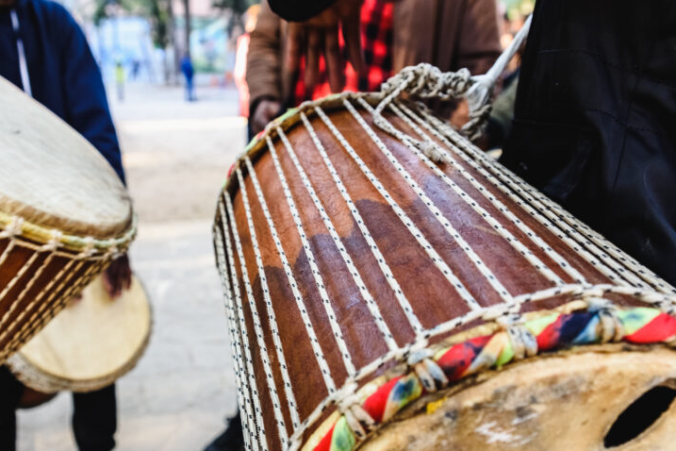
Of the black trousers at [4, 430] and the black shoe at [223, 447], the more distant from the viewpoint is the black shoe.
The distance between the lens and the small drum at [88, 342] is 171 cm.
